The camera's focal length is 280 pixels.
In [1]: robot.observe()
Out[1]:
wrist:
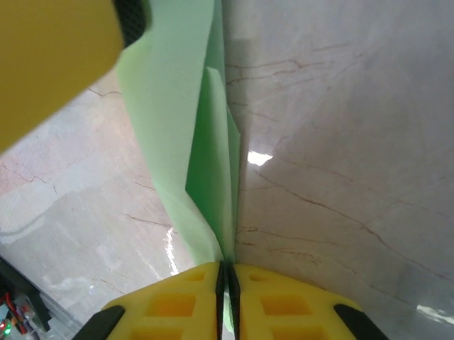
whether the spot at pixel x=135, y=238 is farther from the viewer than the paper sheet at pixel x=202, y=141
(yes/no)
Yes.
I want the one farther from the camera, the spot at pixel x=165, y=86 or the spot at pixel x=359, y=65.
The spot at pixel x=165, y=86.
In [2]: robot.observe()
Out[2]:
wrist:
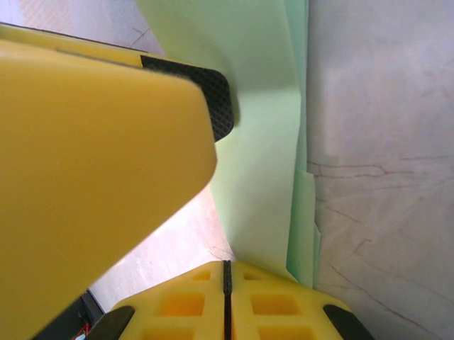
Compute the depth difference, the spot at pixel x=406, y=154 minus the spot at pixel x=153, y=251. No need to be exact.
Around -10 centimetres.
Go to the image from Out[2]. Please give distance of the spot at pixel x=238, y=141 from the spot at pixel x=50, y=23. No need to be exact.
Around 18 centimetres.
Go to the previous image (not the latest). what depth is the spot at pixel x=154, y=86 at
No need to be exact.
Around 7 centimetres.
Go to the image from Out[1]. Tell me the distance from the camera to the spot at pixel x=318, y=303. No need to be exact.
Around 6 centimetres.
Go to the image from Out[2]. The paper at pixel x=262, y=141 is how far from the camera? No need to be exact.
Around 7 centimetres.
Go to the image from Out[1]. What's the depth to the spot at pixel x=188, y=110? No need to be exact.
Around 7 centimetres.
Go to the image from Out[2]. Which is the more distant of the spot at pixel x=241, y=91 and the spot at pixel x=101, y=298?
The spot at pixel x=101, y=298.
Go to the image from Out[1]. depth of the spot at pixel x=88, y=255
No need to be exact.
Around 16 centimetres.
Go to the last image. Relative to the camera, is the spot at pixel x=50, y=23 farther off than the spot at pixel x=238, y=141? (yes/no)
Yes.
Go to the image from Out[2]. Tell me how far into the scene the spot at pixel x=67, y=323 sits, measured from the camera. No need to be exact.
Around 35 centimetres.
